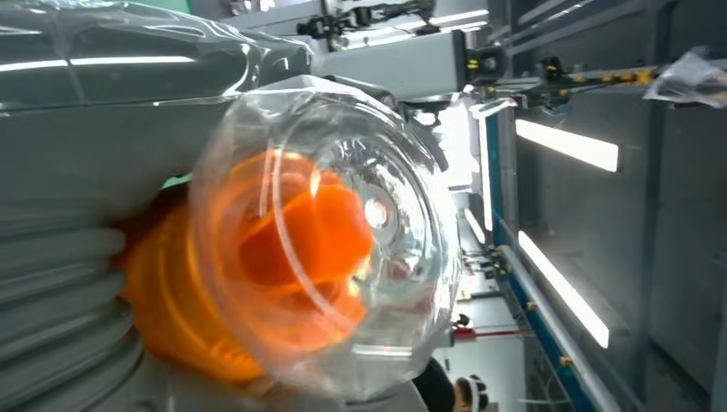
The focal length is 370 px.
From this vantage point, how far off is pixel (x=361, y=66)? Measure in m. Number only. 1.419
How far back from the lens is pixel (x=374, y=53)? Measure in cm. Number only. 140.3
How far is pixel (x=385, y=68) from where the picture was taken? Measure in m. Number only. 1.413
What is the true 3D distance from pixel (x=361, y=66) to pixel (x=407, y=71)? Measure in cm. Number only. 17.8
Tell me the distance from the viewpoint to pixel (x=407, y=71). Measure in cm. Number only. 141.0
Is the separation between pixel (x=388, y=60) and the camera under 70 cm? Nope.
